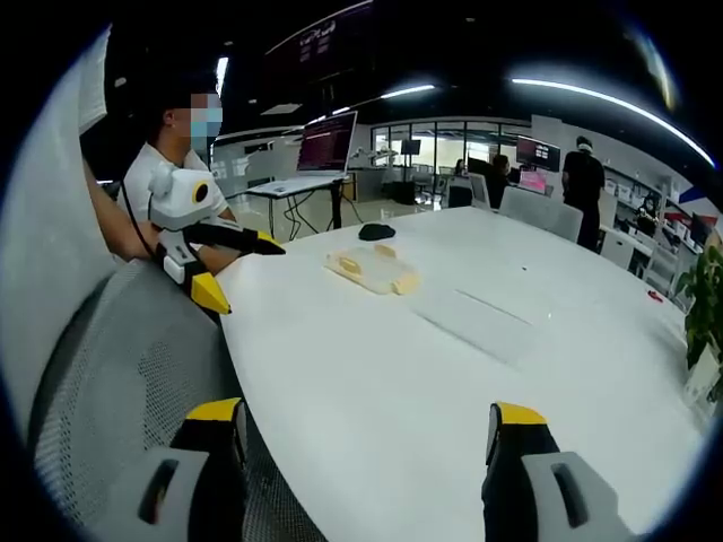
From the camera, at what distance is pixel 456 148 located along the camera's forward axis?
3830 mm

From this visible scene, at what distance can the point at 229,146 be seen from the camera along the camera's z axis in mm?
3991

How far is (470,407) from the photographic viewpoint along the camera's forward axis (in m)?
0.203

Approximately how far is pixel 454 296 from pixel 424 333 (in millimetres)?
113

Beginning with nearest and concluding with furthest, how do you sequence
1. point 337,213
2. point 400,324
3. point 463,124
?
point 400,324 < point 337,213 < point 463,124

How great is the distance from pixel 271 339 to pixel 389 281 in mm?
222

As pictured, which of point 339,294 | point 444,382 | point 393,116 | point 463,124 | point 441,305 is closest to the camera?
point 444,382

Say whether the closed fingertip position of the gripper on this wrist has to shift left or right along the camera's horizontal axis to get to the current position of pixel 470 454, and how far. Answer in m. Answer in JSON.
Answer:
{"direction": "right", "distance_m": 0.084}

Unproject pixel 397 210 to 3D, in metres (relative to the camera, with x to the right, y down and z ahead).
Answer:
(0.544, -1.251, 3.717)

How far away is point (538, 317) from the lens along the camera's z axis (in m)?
0.314

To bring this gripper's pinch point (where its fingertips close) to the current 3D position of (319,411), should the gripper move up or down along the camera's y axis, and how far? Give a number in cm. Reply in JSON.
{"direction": "down", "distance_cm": 6.7}

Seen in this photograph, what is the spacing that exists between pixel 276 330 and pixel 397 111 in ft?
18.351

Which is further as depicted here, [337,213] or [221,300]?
[337,213]

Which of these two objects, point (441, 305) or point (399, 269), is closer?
point (441, 305)

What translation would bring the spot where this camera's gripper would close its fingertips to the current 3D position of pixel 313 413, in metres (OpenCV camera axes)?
(-0.060, 0.069, 0.079)

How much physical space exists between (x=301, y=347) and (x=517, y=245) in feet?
2.156

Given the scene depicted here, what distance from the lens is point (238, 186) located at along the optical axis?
14.558 feet

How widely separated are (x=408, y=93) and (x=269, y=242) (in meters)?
5.368

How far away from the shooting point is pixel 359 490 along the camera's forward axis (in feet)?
0.458

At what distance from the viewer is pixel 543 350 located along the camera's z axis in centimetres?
25.4

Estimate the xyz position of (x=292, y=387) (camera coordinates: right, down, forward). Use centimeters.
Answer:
(-7.8, 10.9, 23.4)

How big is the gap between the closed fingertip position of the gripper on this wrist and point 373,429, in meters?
0.100

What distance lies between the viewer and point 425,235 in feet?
2.135

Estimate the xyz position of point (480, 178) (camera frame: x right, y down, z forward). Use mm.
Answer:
(1042, -967, 1782)

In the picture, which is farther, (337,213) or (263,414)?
(337,213)

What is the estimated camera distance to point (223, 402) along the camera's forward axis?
0.086m

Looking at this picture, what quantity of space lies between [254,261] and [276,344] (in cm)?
31.0
